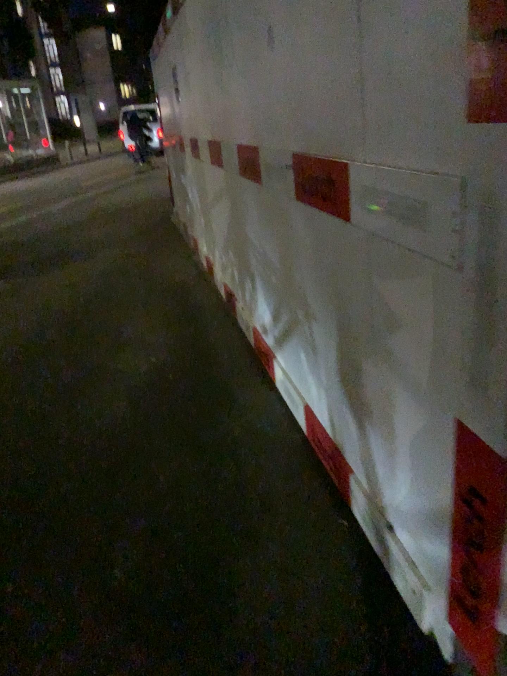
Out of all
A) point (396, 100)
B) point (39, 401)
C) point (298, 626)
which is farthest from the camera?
point (39, 401)

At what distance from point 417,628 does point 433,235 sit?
1.00 metres

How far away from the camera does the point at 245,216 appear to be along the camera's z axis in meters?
2.88

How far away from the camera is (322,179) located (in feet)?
5.21

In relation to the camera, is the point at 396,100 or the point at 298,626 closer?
the point at 396,100

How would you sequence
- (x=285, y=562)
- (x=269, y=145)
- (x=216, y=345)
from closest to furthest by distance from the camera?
(x=285, y=562) < (x=269, y=145) < (x=216, y=345)

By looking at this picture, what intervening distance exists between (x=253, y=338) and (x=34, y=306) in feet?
7.73

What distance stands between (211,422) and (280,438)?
35cm

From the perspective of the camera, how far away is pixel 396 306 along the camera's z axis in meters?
1.27

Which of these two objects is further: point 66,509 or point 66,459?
point 66,459

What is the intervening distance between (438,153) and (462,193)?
0.36 ft

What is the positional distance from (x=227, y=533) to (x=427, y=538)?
765 millimetres

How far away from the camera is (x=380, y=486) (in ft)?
5.27

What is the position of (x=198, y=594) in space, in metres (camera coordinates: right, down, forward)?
(-0.16, 0.76, 1.64)

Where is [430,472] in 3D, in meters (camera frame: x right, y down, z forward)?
(0.39, 0.31, 1.23)

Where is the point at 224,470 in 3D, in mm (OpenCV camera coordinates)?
(-108, 540, 2191)

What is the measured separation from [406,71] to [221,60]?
198 cm

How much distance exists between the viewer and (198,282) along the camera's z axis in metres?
4.75

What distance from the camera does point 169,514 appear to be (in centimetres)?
199

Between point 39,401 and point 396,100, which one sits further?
point 39,401

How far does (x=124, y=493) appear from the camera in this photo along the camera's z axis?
212cm

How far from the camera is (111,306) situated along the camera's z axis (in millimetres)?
4398

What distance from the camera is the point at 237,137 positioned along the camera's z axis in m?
2.70
